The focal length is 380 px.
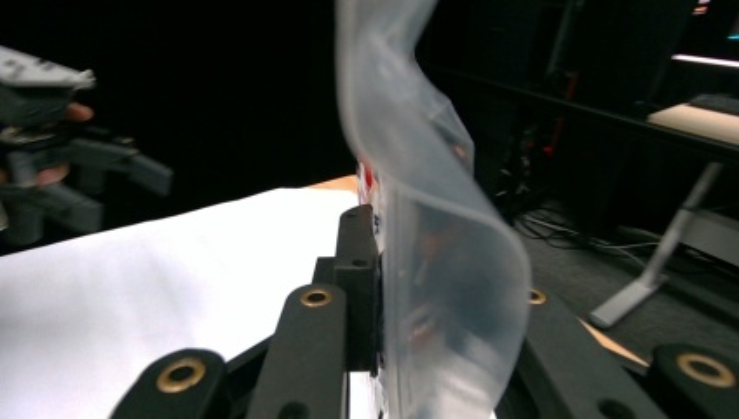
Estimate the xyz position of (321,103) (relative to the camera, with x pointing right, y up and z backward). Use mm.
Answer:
(-185, 411, -1481)

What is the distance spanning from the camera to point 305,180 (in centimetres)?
159.7

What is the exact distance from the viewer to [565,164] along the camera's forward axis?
187.3cm

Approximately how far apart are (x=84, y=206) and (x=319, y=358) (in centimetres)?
28.3

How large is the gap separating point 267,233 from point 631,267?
69.36 inches

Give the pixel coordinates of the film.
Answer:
(427, 262)

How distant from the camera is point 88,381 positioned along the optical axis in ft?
1.132

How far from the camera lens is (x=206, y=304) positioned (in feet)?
1.423

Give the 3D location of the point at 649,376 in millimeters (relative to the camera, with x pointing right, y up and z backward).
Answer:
(45, -27, -60)

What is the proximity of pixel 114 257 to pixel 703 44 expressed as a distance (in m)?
1.771

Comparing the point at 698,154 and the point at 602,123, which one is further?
the point at 602,123

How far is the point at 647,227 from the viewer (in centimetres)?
177.7

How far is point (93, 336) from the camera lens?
0.387 meters

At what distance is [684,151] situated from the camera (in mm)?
869

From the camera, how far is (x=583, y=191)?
5.662 feet

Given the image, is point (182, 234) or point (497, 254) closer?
point (497, 254)

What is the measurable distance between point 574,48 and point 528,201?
75.9 centimetres

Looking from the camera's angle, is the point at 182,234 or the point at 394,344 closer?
the point at 394,344
